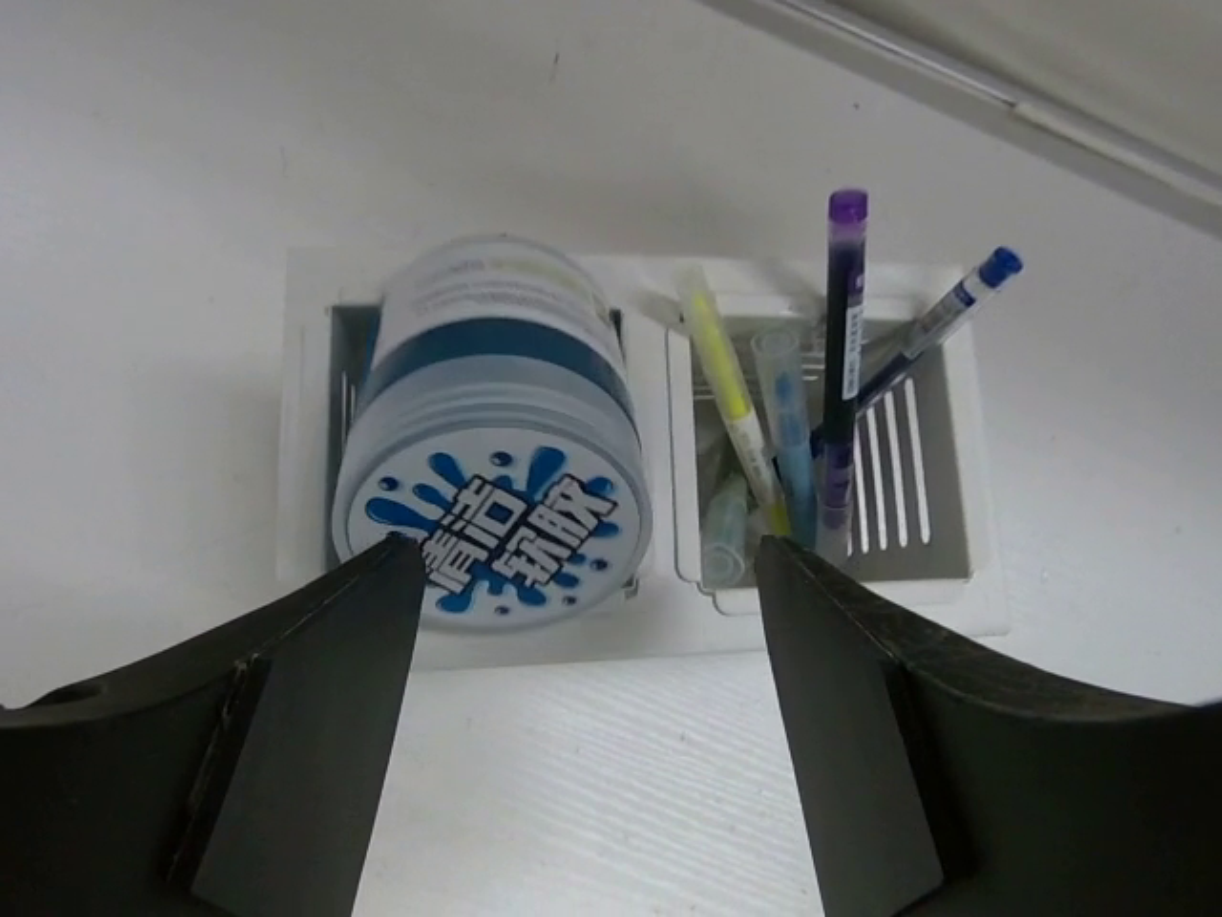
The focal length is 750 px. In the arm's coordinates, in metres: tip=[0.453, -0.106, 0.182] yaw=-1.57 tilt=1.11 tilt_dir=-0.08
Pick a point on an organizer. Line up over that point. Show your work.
Organizer: pixel (923, 520)
Spot straight below the gripper: (578, 557)
Offset right in the image ≈ 0.099 m
Offset up in the image ≈ 0.014 m
Image right, in the arm's axes = (cos(yaw), sin(yaw)) = (cos(-1.57), sin(-1.57)) = (0.001, -1.000)
Image up, in the arm's axes = (-sin(yaw), cos(yaw)) = (1.000, 0.001)
Move = offset right * image right + offset up * image up = 0.099 * (0.001, -1.000) + 0.014 * (1.000, 0.001) = (0.014, -0.099) m
New position = tip + move = (0.453, -0.106) + (0.014, -0.099) = (0.467, -0.205) m
Distance to move = sqrt(0.014^2 + (-0.099)^2) = 0.100 m
Lined up to begin with (within 0.02 m)? 0.100 >= 0.02, so no
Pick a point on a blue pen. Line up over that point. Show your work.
Blue pen: pixel (951, 310)
Spot straight below the gripper: (578, 557)
Offset right in the image ≈ 0.101 m
Offset up in the image ≈ 0.068 m
Image right, in the arm's axes = (cos(yaw), sin(yaw)) = (cos(-1.57), sin(-1.57)) = (0.001, -1.000)
Image up, in the arm's axes = (-sin(yaw), cos(yaw)) = (1.000, 0.001)
Move = offset right * image right + offset up * image up = 0.101 * (0.001, -1.000) + 0.068 * (1.000, 0.001) = (0.068, -0.101) m
New position = tip + move = (0.453, -0.106) + (0.068, -0.101) = (0.521, -0.207) m
Distance to move = sqrt(0.068^2 + (-0.101)^2) = 0.122 m
Lined up to begin with (within 0.02 m)? 0.122 >= 0.02, so no
